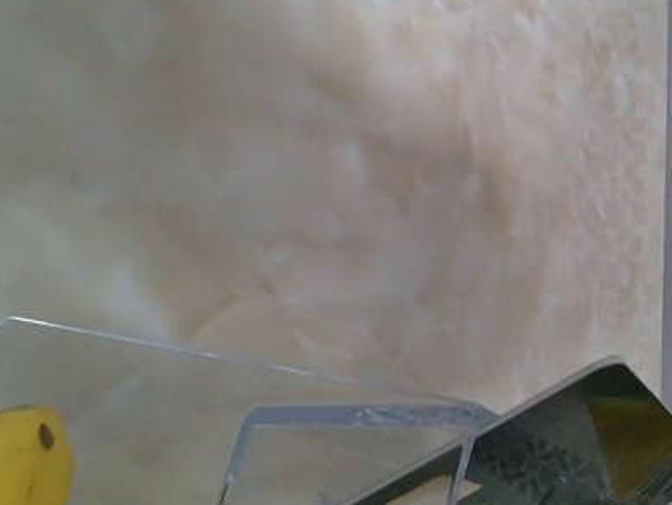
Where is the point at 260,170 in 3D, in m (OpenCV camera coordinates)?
(-0.020, -0.022, 0.180)

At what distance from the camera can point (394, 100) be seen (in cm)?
22.7

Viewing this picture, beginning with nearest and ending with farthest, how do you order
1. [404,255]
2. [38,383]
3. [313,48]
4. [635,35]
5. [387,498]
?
[387,498] < [38,383] < [313,48] < [404,255] < [635,35]

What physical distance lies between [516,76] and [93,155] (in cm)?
21.9

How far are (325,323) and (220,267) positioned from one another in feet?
0.149

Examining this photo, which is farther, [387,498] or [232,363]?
[232,363]

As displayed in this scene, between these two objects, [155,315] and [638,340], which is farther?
[638,340]

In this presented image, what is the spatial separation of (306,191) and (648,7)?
1.392 ft

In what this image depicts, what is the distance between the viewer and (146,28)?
151 millimetres

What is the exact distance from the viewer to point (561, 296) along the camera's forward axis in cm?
36.0

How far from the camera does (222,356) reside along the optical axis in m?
0.174

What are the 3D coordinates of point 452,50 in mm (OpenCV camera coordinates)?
(46, -79, 256)

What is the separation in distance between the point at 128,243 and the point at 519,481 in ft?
0.306

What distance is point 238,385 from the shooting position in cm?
17.8

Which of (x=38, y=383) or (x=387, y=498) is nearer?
(x=387, y=498)

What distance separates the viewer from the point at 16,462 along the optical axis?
0.089 meters

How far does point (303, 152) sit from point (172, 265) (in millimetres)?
53

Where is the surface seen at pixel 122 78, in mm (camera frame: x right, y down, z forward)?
(-45, -37, 147)

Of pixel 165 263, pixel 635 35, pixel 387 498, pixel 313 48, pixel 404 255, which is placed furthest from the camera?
pixel 635 35

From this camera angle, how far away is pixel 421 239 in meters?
0.245

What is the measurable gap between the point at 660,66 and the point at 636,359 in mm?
241

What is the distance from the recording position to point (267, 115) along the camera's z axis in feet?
0.594

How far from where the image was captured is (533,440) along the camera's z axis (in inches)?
4.32
